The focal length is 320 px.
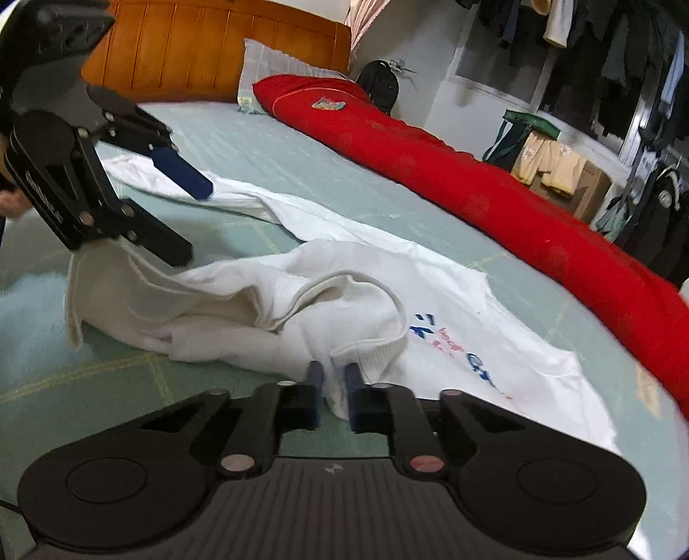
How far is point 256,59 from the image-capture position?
1.08m

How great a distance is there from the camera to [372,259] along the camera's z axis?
1.114 feet

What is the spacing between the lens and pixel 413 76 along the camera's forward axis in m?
1.96

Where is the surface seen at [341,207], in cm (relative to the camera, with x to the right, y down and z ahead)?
(1.0, -14.1, 49.3)

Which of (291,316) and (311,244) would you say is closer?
(291,316)

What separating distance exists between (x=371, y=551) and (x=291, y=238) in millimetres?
342

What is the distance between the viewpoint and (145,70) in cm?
87.6

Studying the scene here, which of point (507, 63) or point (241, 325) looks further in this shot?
point (507, 63)

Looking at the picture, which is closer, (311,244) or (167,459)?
(167,459)

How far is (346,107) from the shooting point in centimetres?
92.6

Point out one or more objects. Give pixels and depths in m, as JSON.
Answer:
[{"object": "pillow", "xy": [280, 65], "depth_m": 1.147}, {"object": "wooden headboard", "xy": [215, 43], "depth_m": 0.988}]

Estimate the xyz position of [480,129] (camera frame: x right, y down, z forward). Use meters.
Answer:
(1.129, -1.312, 2.077)

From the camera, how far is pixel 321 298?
189 mm

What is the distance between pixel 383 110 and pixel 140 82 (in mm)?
1444

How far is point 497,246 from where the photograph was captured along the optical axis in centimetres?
57.4

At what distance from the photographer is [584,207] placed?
1290 millimetres

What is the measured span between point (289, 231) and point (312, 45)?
4.987 ft

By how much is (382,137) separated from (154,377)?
77.4 cm
